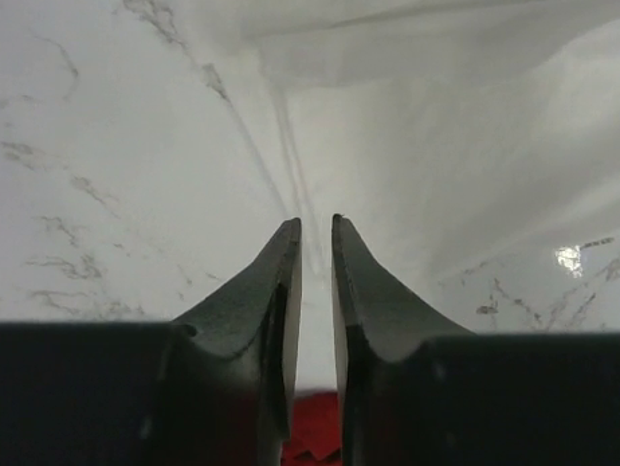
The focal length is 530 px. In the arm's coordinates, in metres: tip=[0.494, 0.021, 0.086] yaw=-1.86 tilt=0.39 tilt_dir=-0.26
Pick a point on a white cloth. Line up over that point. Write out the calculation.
White cloth: at (471, 39)
Spot straight below the gripper: (318, 126)
Offset right in the picture ≈ 0.056 m
Offset up in the picture ≈ 0.035 m
Picture right, in the arm's axes = (cos(yaw), sin(yaw)) = (cos(-1.86), sin(-1.86)) = (-0.285, -0.958)
Picture up, in the arm's axes = (-sin(yaw), cos(yaw)) = (0.958, -0.285)
Move = offset right × picture right + offset up × picture up = 0.056 × (-0.285, -0.958) + 0.035 × (0.958, -0.285) = (0.018, -0.064) m
Goal = tip + move = (0.494, 0.021) + (0.018, -0.064) = (0.512, -0.043) m
Length of the move = √(0.018² + (-0.064)²) = 0.066 m
Lined up to begin with (within 0.02 m)? 0.066 ≥ 0.02, so no
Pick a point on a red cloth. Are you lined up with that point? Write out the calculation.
Red cloth: at (310, 454)
Spot straight below the gripper: (318, 126)
Offset right in the picture ≈ -0.006 m
Offset up in the picture ≈ -0.214 m
Picture right, in the arm's axes = (cos(yaw), sin(yaw)) = (cos(-1.86), sin(-1.86)) = (-0.285, -0.958)
Picture up, in the arm's axes = (-sin(yaw), cos(yaw)) = (0.958, -0.285)
Move = offset right × picture right + offset up × picture up = -0.006 × (-0.285, -0.958) + (-0.214) × (0.958, -0.285) = (-0.203, 0.067) m
Goal = tip + move = (0.494, 0.021) + (-0.203, 0.067) = (0.291, 0.088) m
Length of the move = √((-0.203)² + 0.067²) = 0.214 m
Lined up (within 0.02 m)? 0.214 ≥ 0.02, so no
